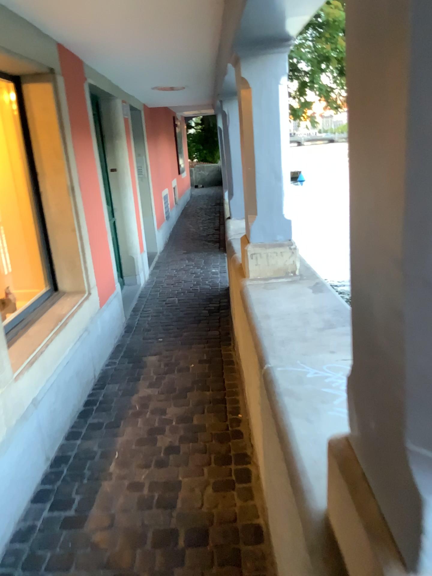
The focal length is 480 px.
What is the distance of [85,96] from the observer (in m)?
3.53

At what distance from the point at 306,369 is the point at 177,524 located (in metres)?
0.86

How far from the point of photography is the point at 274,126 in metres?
2.31

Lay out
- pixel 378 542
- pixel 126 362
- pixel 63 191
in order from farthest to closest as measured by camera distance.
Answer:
pixel 126 362 > pixel 63 191 > pixel 378 542

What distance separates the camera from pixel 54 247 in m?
3.12

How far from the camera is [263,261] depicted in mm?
2475

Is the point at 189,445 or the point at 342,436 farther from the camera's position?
the point at 189,445

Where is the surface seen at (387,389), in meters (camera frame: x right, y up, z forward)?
(0.21, -0.13, 0.60)

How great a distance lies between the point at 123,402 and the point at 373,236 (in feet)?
8.01

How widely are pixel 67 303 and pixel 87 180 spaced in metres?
0.92

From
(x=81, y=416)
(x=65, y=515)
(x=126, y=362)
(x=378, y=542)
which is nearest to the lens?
(x=378, y=542)

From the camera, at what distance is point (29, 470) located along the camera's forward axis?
204 cm

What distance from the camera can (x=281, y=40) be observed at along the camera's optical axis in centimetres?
204

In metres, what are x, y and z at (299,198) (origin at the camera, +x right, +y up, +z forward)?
(0.44, 0.43, 2.47)

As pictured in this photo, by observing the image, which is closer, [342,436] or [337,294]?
[342,436]

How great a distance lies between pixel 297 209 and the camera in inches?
97.6

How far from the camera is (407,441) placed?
0.55 m

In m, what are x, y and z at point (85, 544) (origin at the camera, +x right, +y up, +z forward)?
(-0.48, -0.98, 1.77)

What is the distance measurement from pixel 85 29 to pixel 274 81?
1188 millimetres

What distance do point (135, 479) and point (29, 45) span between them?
2.24 m

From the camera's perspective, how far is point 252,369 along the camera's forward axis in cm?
190

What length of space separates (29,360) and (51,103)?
62.2 inches

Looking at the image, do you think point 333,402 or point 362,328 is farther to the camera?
point 333,402
